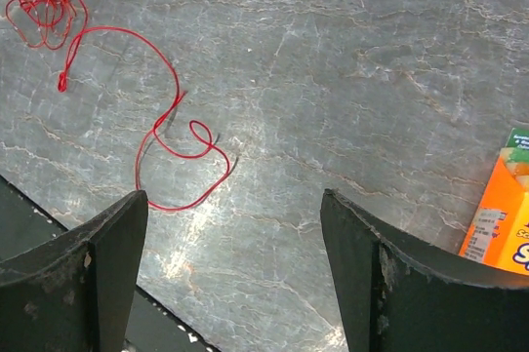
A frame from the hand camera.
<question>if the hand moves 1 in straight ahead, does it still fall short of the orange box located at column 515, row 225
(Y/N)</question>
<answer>N</answer>
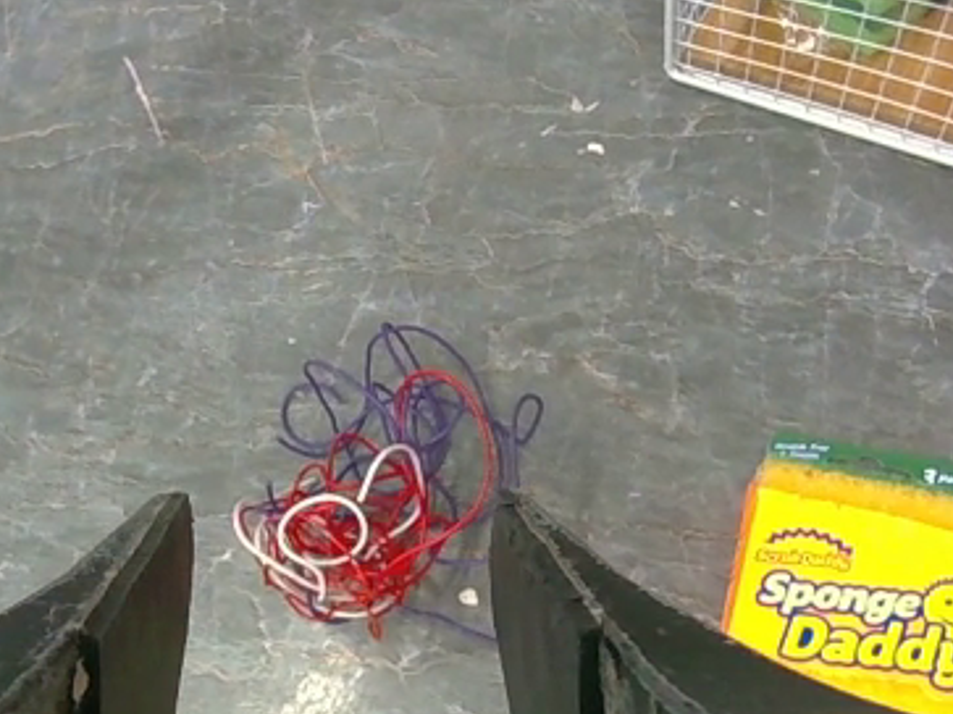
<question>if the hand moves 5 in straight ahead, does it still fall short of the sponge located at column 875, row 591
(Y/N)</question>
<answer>N</answer>
